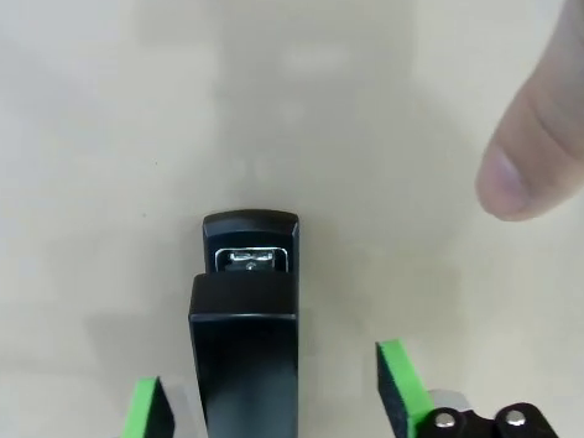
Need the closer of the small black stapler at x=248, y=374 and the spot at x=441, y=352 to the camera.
small black stapler at x=248, y=374

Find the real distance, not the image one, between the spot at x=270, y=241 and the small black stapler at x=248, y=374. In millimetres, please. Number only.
42

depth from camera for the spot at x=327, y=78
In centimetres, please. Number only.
14.2

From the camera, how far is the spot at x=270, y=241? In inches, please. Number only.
5.6

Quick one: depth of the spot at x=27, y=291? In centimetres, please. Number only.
14.2

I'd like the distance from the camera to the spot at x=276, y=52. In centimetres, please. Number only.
13.7

